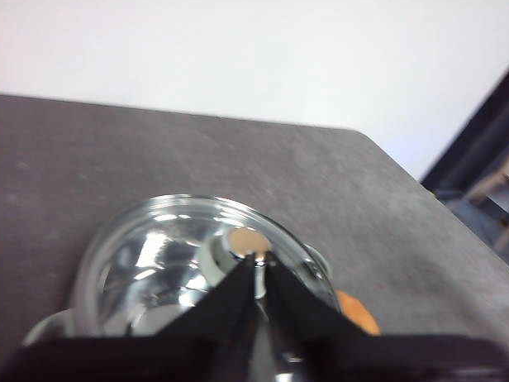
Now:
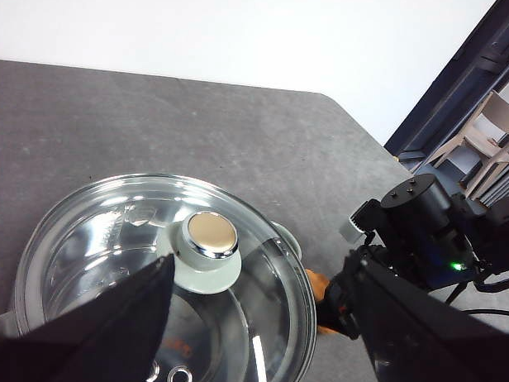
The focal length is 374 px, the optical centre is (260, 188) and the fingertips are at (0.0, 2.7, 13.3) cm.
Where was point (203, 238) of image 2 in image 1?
[240, 249]
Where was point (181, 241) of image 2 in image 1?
[220, 252]
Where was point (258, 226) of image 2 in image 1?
[290, 246]
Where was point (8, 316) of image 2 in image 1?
[68, 312]
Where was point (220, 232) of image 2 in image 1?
[255, 244]
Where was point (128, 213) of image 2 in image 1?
[173, 230]
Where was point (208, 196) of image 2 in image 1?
[244, 217]
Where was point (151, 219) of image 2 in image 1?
[192, 238]
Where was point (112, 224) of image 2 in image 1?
[159, 240]
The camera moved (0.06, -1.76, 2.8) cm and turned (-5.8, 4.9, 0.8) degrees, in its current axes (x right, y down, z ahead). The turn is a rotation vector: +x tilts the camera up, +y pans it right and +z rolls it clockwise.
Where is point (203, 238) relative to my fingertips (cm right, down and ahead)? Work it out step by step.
In image 1: (240, 249)
Lens distortion: small
Corrected for the turn = (240, 249) rotated by (5.8, -4.9, -0.8) degrees = (209, 211)
Disparity in y = 211 - 238 = -27 px
Pixels from centre = 211 - 188 = 23 px
Depth = (focal length · move down - pixels from centre · move ahead) / disparity = (374 · (-1.76) - 23 · 2.8) / (-27) = (-658.24 - 64.4) / (-27) = -722.64 / (-27) = 26.8 cm
Right of the camera = (x - centre x) · depth / focal length = (203 - 260) · 26.8 / 374 = -4.1 cm
Down from the camera = (y - centre y) · depth / focal length = (238 - 188) · 26.8 / 374 = 3.6 cm
From the fingertips = (right, down, depth) - fingertips = (-4.1, 3.6, 26.8) - (0.0, 2.7, 13.3) = (-4.1, 0.9, 13.5) cm
Between the fingers? no
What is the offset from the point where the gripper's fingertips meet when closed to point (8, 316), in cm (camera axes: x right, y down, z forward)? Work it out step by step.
In image 1: (68, 312)
Lens distortion: small
Corrected for the turn = (68, 312) rotated by (5.8, -4.9, -0.8) degrees = (34, 279)
Disparity in y = 279 - 316 = -37 px
Pixels from centre = 279 - 188 = 91 px
Depth = (focal length · move down - pixels from centre · move ahead) / disparity = (374 · (-1.76) - 91 · 2.8) / (-37) = (-658.24 - 254.8) / (-37) = -913.04 / (-37) = 24.7 cm
Right of the camera = (x - centre x) · depth / focal length = (8 - 260) · 24.7 / 374 = -16.6 cm
Down from the camera = (y - centre y) · depth / focal length = (316 - 188) · 24.7 / 374 = 8.5 cm
From the fingertips = (right, down, depth) - fingertips = (-16.6, 8.5, 24.7) - (0.0, 2.7, 13.3) = (-16.6, 5.8, 11.4) cm
Between the fingers? no
